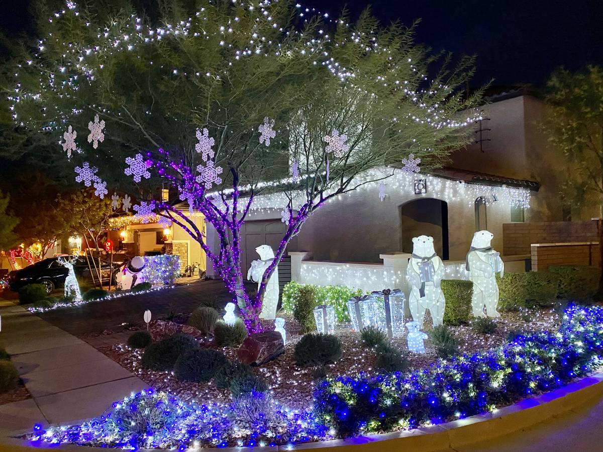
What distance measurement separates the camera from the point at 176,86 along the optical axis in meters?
7.27

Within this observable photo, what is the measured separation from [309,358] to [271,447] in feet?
8.08

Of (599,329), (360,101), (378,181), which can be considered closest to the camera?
(599,329)

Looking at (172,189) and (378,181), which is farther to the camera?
(172,189)

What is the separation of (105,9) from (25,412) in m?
6.48

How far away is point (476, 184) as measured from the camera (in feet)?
39.2

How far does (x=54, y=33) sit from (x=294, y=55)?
12.4ft

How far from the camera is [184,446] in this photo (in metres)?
4.19

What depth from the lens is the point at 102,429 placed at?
4.54m

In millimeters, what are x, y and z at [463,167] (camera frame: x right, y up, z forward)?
(5668, 2054, 15820)

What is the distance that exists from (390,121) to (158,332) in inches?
237

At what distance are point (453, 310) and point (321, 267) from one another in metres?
3.76

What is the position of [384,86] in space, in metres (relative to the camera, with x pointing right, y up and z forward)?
(1.56, 2.61, 8.44)

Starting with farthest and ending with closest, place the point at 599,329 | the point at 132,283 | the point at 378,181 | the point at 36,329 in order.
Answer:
the point at 132,283 → the point at 378,181 → the point at 36,329 → the point at 599,329

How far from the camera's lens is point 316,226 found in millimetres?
14539

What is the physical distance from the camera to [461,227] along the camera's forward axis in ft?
39.6

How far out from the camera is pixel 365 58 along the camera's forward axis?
848 cm

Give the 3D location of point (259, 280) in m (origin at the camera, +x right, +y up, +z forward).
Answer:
(-0.87, -1.15, 9.39)

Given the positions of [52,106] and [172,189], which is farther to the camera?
[172,189]

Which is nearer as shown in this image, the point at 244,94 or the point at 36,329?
the point at 244,94

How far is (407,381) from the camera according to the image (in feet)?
15.8

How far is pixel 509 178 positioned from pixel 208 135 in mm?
10306

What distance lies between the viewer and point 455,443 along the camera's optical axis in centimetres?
429
